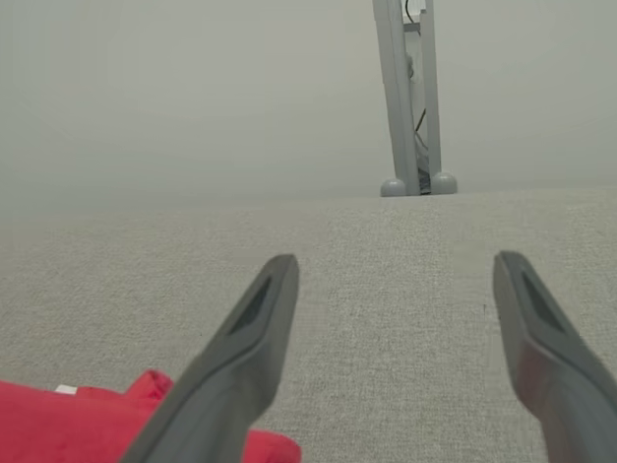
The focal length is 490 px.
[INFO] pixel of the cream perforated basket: Cream perforated basket not found.
